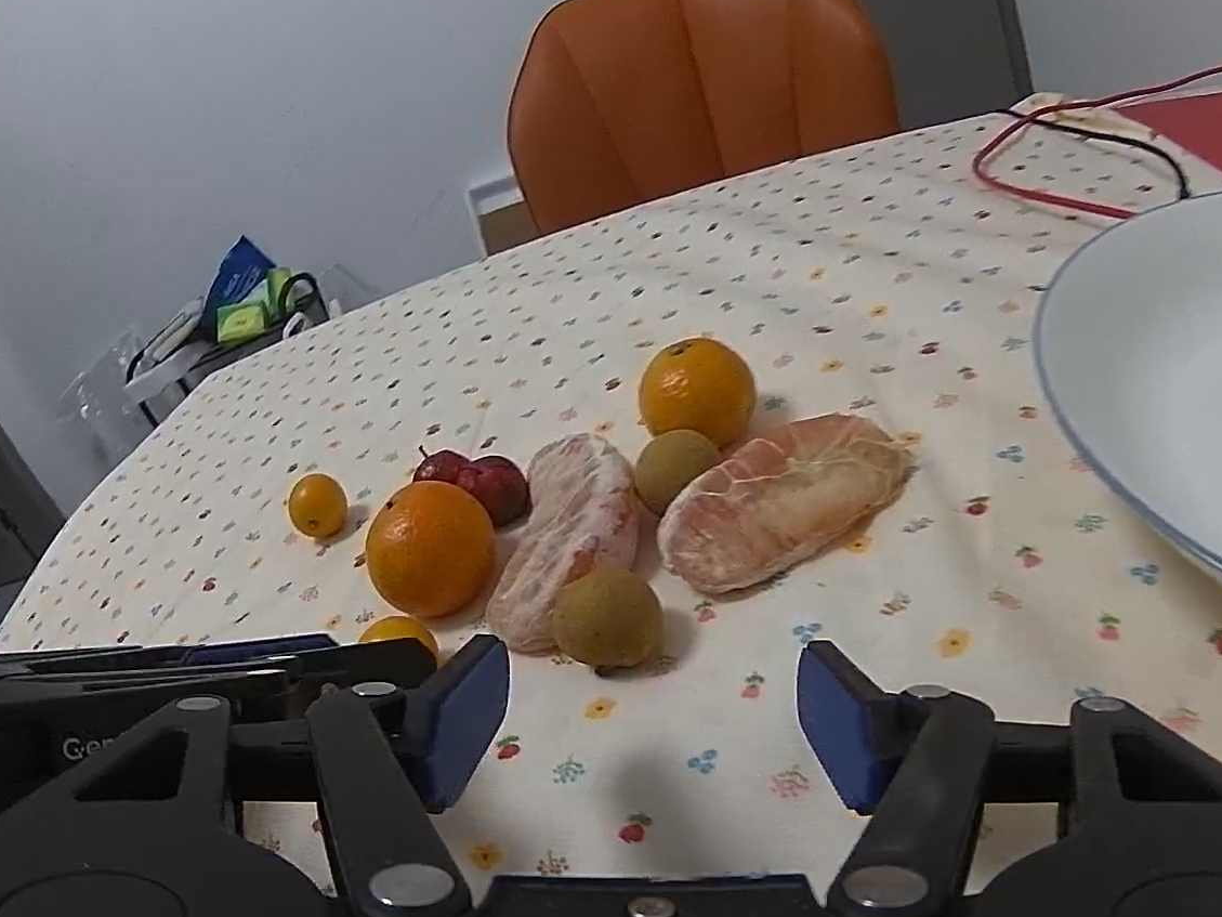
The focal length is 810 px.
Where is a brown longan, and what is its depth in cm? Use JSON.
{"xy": [607, 615], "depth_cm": 20.0}
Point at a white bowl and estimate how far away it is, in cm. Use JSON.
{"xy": [1169, 461], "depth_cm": 18.6}
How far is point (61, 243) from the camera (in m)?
1.938
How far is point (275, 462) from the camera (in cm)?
40.6
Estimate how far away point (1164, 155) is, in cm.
30.4
